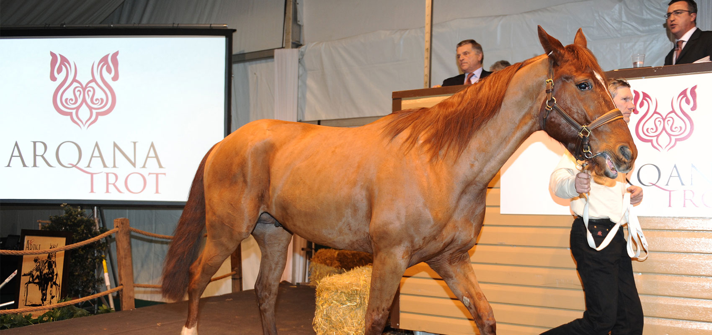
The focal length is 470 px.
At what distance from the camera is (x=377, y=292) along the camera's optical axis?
206 cm

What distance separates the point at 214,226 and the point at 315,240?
0.71 meters

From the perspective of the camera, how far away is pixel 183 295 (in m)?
3.05

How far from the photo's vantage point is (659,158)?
2.83 meters

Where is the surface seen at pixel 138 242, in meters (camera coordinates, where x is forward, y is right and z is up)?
(7.37, -3.41, -1.17)

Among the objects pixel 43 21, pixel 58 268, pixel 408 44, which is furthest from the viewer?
pixel 43 21

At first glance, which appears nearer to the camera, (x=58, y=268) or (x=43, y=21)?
(x=58, y=268)

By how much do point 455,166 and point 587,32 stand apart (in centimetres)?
372

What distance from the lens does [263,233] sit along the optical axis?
116 inches

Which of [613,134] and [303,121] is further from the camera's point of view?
[303,121]

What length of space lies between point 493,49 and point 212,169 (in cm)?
378

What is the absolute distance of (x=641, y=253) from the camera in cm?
287

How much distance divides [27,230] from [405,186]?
5.07 meters

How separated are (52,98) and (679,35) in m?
6.17

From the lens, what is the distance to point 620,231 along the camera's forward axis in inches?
90.6

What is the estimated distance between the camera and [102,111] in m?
5.39

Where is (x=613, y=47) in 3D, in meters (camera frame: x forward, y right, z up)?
(4.75, 2.61, 1.21)

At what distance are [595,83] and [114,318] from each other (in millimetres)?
4131

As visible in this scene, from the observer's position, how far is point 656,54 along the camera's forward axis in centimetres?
457

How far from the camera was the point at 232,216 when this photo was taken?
2709 millimetres

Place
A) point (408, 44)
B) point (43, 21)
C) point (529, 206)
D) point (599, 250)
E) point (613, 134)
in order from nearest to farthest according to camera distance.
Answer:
point (613, 134)
point (599, 250)
point (529, 206)
point (408, 44)
point (43, 21)

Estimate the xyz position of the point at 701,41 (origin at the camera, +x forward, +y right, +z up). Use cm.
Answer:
(328, 241, 88)

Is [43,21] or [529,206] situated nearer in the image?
[529,206]
